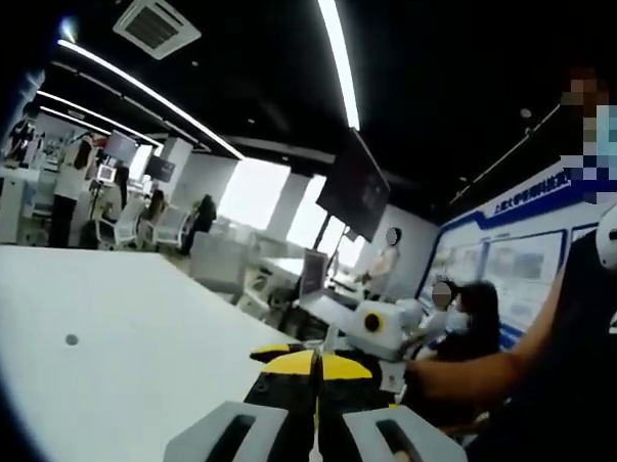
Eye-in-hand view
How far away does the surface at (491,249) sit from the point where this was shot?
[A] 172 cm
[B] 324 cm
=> [A] 172 cm
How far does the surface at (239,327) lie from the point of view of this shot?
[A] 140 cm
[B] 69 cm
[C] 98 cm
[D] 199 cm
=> [B] 69 cm
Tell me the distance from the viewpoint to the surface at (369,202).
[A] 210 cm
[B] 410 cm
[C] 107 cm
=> [C] 107 cm
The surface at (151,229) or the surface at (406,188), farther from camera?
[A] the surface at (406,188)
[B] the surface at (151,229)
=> [A] the surface at (406,188)
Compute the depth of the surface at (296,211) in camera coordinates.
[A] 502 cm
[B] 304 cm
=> [A] 502 cm
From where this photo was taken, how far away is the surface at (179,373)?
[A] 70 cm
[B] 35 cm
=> [B] 35 cm
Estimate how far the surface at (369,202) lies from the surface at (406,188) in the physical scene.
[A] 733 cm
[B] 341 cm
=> [B] 341 cm
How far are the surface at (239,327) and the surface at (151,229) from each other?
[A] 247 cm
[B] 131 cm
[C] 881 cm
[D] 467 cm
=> [A] 247 cm
